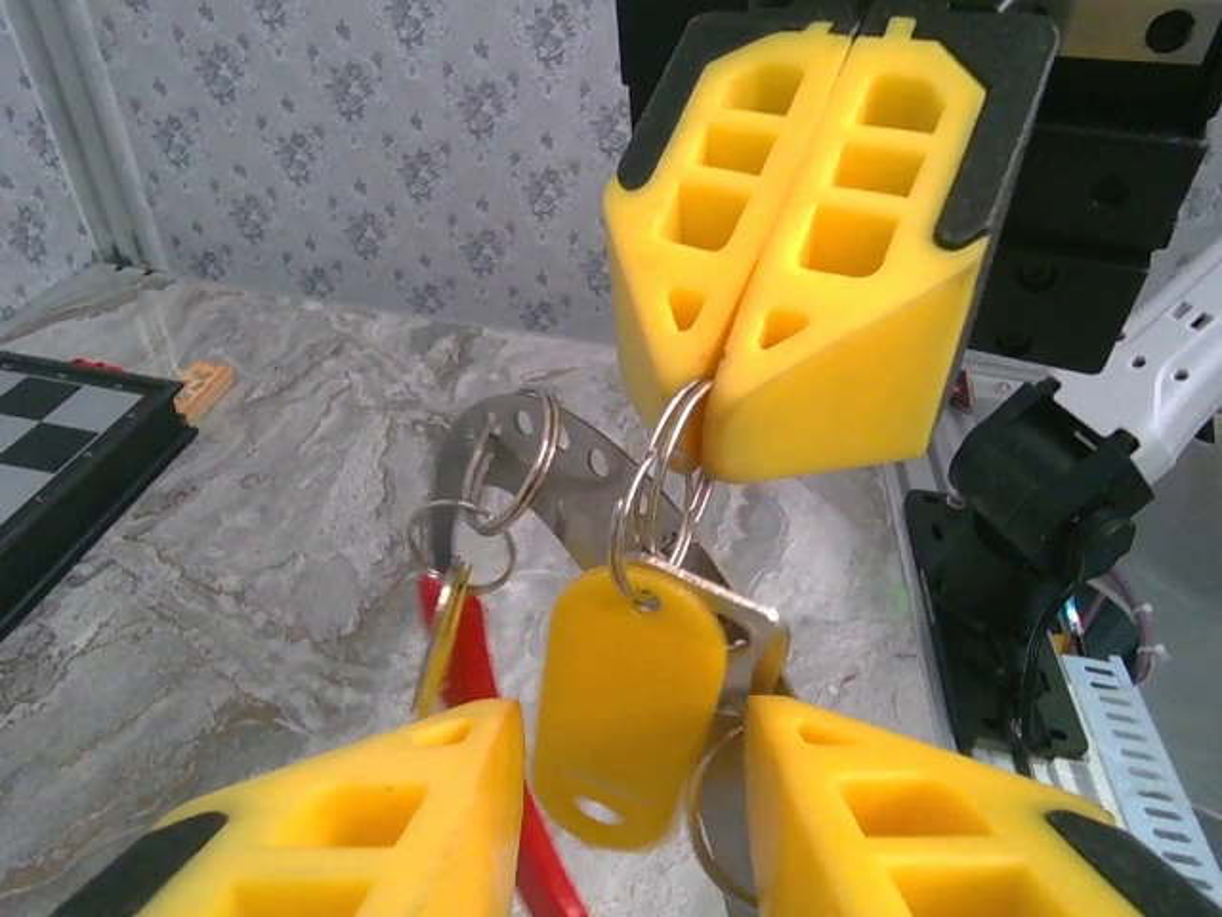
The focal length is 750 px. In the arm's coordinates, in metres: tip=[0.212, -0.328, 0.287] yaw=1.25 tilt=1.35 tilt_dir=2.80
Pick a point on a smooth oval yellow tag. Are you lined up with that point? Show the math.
Smooth oval yellow tag: at (631, 698)
Going straight down, the gripper lands at: (630, 741)
Error right in the image ≈ -0.001 m
Error up in the image ≈ 0.003 m
Image right, in the arm's axes = (cos(yaw), sin(yaw)) = (cos(1.25), sin(1.25)) = (0.315, 0.949)
Image up, in the arm's axes = (-sin(yaw), cos(yaw)) = (-0.949, 0.315)
Move = error right × image right + error up × image up = -0.001 × (0.315, 0.949) + 0.003 × (-0.949, 0.315) = (-0.003, 0.000) m
New position = tip + move = (0.212, -0.328) + (-0.003, 0.000) = (0.209, -0.328) m
Length of the move = √((-0.003)² + 0.000²) = 0.003 m
Lined up (within 0.02 m)? 0.003 < 0.02, so yes
